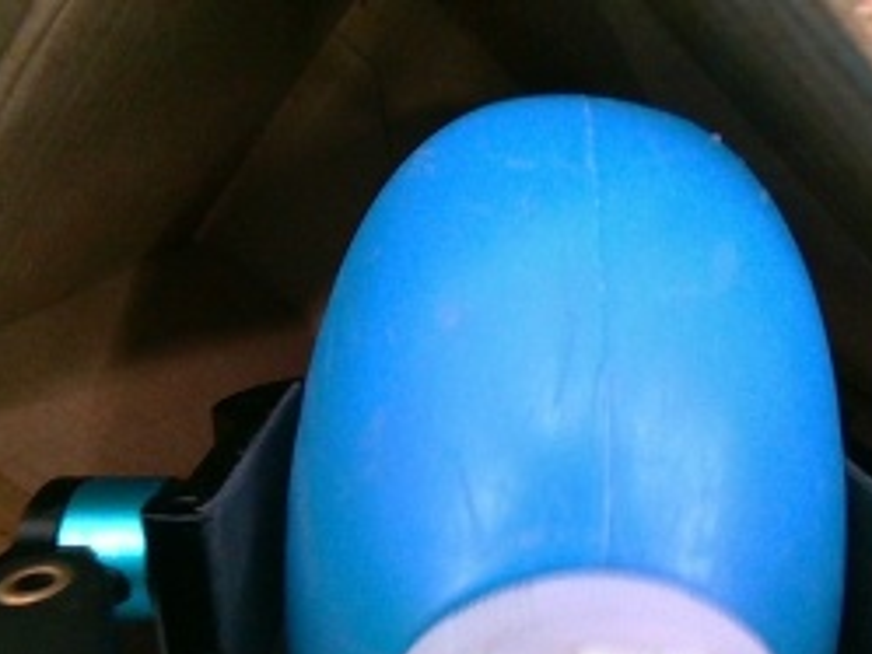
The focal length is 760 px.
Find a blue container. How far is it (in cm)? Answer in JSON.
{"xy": [572, 414], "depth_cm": 7.3}
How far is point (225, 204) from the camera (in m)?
0.216
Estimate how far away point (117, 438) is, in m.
0.117
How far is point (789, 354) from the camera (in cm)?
7.9
